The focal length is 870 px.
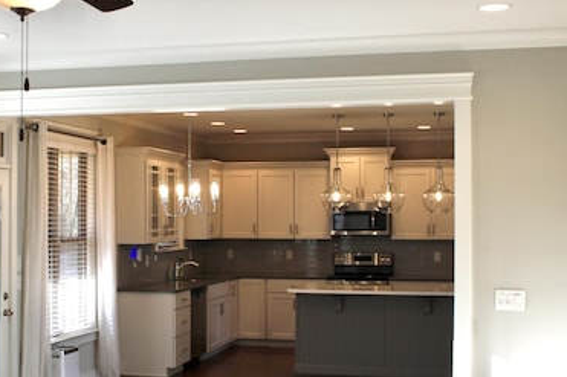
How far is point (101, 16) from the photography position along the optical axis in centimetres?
462

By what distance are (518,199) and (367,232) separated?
5.70 meters

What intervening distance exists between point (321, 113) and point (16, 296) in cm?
383

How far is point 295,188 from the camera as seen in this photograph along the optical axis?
37.1ft

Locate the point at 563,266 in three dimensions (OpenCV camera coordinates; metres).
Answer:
(1.61, 0.45, 5.17)

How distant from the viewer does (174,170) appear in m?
9.96

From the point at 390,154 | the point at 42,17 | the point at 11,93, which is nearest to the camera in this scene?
the point at 42,17

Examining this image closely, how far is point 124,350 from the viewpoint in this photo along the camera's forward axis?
8759 millimetres

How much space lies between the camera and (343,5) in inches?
177

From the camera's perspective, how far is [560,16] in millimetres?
4821

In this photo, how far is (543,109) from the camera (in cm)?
523

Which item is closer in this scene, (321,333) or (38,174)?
(38,174)

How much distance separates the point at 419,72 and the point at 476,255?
115 cm

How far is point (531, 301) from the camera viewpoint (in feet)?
17.0

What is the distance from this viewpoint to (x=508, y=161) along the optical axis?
207 inches

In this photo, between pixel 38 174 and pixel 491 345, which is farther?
pixel 38 174

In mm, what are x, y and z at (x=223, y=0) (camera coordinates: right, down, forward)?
(-297, -930, 4344)

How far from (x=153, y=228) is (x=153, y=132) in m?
1.39

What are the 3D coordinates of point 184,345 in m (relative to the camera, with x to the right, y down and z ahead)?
(-1.03, 1.64, 9.01)

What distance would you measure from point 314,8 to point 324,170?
6.68m

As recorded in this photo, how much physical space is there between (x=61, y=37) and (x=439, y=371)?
212 inches

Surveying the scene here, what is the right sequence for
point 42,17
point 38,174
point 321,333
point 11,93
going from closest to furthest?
point 42,17, point 11,93, point 38,174, point 321,333

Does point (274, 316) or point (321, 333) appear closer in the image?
point (321, 333)
